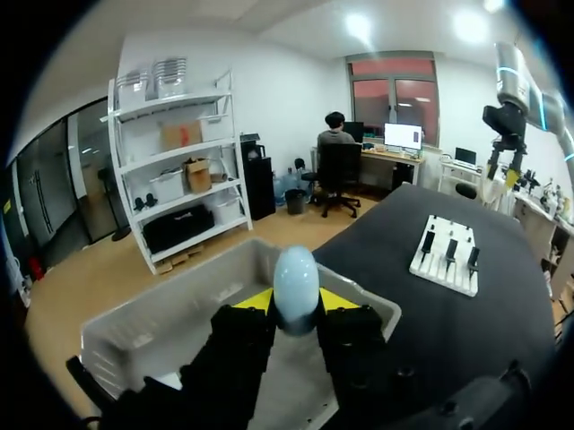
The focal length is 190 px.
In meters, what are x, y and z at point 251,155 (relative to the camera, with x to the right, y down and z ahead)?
(-0.485, -0.704, 1.967)

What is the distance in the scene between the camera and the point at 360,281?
11.53 inches

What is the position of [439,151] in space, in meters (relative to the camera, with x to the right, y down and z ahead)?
(2.049, -0.961, 1.992)

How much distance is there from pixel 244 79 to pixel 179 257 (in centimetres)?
210.6

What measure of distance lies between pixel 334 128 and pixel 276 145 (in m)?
0.785

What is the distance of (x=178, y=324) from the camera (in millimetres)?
202

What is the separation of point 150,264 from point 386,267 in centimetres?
175.6

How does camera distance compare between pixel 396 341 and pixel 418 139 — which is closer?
pixel 396 341

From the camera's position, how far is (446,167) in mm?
1659

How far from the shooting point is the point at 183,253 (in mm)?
1567

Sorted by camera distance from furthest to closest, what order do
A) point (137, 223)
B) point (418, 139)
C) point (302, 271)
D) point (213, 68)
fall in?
1. point (418, 139)
2. point (213, 68)
3. point (137, 223)
4. point (302, 271)

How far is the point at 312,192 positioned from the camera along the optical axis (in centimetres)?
256.5

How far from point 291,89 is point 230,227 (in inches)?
80.31

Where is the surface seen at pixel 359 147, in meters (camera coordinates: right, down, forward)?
(0.659, -0.743, 1.779)

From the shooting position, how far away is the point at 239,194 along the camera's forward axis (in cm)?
190.2

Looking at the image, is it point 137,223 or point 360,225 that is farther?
point 137,223

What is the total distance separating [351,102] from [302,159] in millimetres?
1546

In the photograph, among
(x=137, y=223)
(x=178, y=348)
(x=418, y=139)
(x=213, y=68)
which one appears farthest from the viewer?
(x=418, y=139)

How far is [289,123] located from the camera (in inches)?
92.87

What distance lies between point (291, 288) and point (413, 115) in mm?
3292

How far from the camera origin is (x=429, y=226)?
42.6 cm

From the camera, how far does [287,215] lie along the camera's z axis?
225.1 centimetres

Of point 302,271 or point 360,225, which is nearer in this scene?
point 302,271
